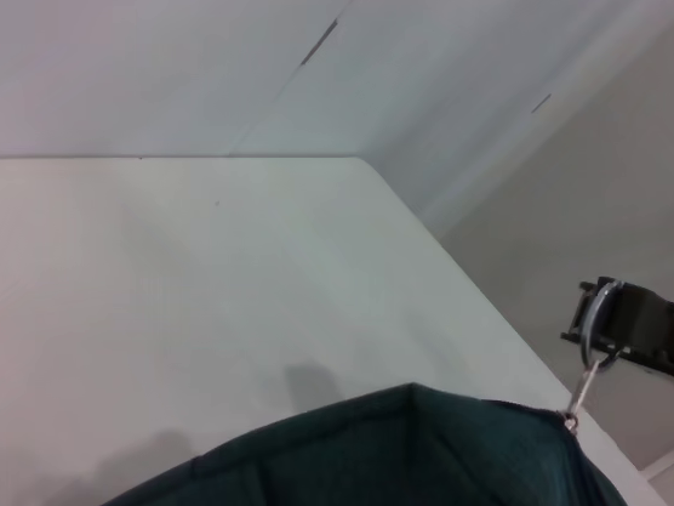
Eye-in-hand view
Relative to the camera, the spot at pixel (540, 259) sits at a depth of 1.549 m.
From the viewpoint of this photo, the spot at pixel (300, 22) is 0.515 m away.
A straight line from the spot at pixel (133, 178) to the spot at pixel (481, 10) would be 0.371 m long.
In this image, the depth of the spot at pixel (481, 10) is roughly 0.695 m.
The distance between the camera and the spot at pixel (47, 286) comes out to 0.403 m.
